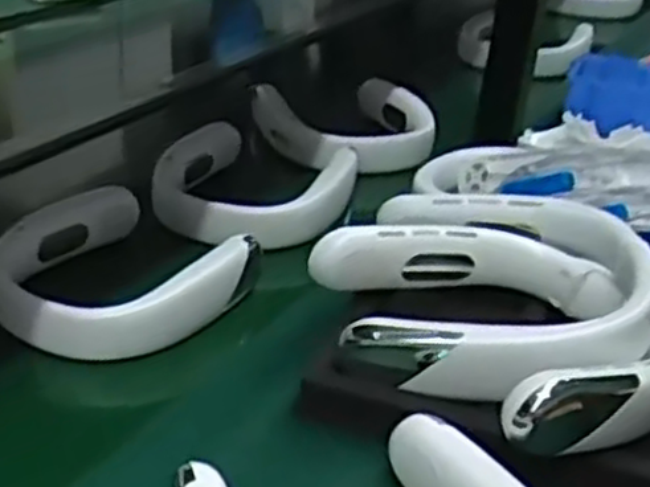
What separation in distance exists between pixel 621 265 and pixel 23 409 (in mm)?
433

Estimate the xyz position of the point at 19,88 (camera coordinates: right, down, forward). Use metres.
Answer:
(-0.699, -0.359, 2.111)

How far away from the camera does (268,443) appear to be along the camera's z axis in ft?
2.00

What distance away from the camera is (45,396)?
67.9 cm

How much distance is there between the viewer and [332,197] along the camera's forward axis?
3.101 feet

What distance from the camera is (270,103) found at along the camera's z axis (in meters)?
1.15

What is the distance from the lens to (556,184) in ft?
2.86

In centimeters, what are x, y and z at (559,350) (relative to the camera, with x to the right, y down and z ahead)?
(14.1, 6.6, 60.6)

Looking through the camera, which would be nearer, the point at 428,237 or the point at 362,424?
the point at 362,424

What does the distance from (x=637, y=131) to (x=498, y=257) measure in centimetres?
51.0

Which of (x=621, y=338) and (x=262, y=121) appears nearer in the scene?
(x=621, y=338)

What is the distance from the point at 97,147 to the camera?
8.188 feet

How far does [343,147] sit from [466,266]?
0.955ft

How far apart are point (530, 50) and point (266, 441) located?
564mm

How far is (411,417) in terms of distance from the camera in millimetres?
573

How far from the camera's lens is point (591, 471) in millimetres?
601

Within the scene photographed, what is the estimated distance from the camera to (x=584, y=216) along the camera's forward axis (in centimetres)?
70.4

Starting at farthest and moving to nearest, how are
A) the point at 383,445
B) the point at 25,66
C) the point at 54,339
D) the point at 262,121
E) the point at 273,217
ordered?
the point at 25,66, the point at 262,121, the point at 273,217, the point at 54,339, the point at 383,445

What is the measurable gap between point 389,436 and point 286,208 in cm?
35.0

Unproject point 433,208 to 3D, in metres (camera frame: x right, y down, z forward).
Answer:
(0.085, -0.028, 0.785)

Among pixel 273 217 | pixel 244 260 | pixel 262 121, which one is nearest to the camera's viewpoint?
pixel 244 260

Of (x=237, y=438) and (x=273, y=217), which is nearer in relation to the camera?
(x=237, y=438)

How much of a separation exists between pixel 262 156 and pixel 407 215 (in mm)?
429
